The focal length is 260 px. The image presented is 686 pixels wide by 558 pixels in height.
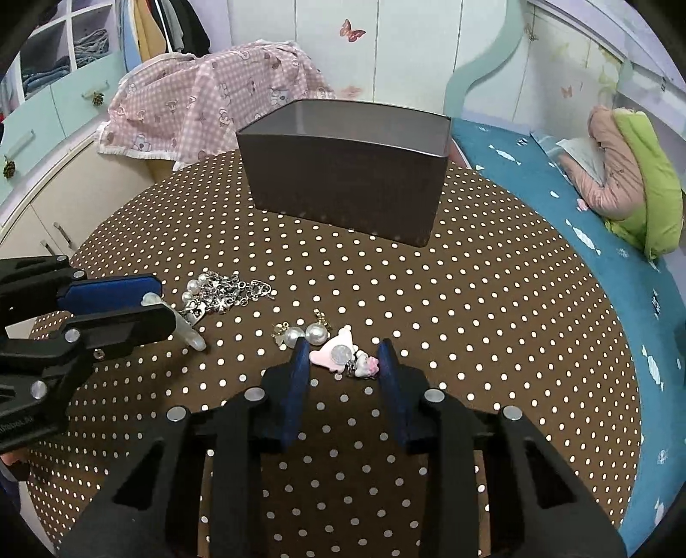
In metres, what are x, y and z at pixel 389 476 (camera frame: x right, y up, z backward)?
(0.020, -0.086, -0.092)

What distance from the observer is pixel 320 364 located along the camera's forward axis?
0.403ft

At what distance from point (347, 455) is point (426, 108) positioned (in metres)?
1.496

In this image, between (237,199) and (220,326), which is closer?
(220,326)

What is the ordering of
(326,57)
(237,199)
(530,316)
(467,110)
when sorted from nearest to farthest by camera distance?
(530,316), (237,199), (326,57), (467,110)

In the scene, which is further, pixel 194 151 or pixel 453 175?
pixel 194 151

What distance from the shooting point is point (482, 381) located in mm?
116

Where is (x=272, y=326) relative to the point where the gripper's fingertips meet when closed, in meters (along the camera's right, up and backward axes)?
(-0.040, 0.011, -0.011)

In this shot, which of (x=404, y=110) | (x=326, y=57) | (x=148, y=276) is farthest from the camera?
(x=326, y=57)

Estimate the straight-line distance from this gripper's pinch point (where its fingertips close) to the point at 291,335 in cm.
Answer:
2.8

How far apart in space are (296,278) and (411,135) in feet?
0.375

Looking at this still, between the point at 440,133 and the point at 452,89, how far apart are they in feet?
4.292

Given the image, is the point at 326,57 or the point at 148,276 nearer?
the point at 148,276

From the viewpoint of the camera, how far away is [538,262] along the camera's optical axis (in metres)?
0.165

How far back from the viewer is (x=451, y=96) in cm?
103.3

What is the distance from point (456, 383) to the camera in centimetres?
11.7

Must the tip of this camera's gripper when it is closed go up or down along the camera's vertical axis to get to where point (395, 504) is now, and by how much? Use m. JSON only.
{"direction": "down", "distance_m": 0.061}

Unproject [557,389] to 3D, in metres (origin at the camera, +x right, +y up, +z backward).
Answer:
(0.125, -0.064, -0.106)

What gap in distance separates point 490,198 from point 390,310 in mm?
163

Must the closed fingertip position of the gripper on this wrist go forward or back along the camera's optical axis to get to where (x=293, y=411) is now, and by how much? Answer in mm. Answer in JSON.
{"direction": "back", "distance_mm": 52}

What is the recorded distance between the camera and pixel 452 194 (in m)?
0.215

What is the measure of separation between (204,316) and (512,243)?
227 millimetres

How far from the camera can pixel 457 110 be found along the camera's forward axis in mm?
1080

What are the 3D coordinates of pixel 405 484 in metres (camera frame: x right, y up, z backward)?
(0.028, -0.090, -0.089)

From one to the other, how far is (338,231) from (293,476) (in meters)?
0.154

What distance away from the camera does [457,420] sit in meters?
0.061

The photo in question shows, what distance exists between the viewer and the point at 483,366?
12.1cm
